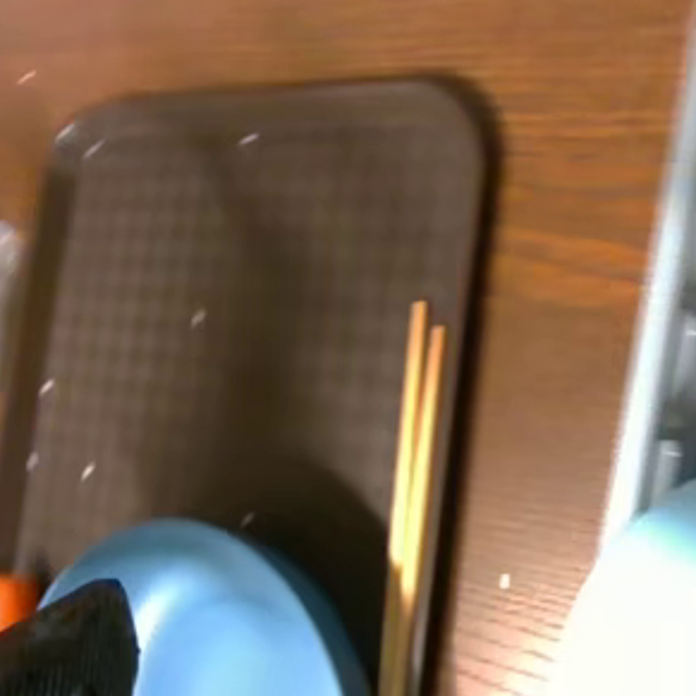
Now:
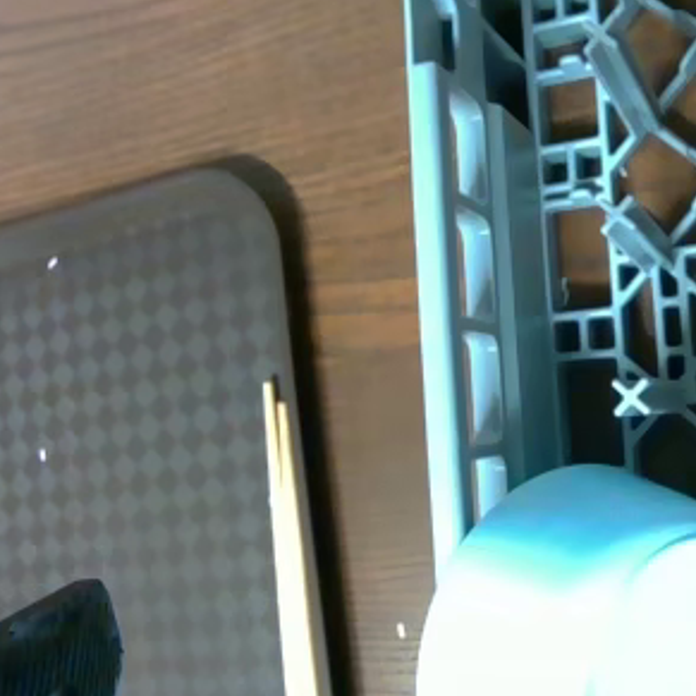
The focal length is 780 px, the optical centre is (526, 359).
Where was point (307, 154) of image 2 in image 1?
[526, 92]
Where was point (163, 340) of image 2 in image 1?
[337, 240]
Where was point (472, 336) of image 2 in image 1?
[688, 317]
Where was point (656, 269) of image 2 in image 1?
out of view
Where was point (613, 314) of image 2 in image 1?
out of view
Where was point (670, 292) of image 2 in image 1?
out of view
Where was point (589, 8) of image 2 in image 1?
out of view
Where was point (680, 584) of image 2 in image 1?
out of view
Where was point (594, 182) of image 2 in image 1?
out of view
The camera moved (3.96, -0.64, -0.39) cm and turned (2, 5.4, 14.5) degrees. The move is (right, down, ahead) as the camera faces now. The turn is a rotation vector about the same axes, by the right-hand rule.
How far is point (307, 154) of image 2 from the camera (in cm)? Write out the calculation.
Same point in image 1: (526, 92)
Lens distortion: small
With the camera's turn undone = (526, 92) rotated by (-2, -5.4, -14.5) degrees = (390, 137)
Shift in x = 390 - 307 = 83 px
Pixels from centre = 390 - 526 = -136 px
Depth = (focal length * move right - pixels from centre * move ahead) / shift = (780 * 3.96 - (-136) * (-0.39)) / 83 = (3088.8 - 53.04) / 83 = 3035.76 / 83 = 36.6 cm
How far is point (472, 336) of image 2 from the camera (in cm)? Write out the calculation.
Same point in image 1: (688, 317)
Lens distortion: small
With the camera's turn undone = (688, 317) rotated by (-2, -5.4, -14.5) degrees = (601, 315)
Shift in x = 601 - 472 = 129 px
Pixels from centre = 601 - 526 = 75 px
Depth = (focal length * move right - pixels from centre * move ahead) / shift = (780 * 3.96 - 75 * (-0.39)) / 129 = (3088.8 - (-29.25)) / 129 = 3118.05 / 129 = 24.2 cm
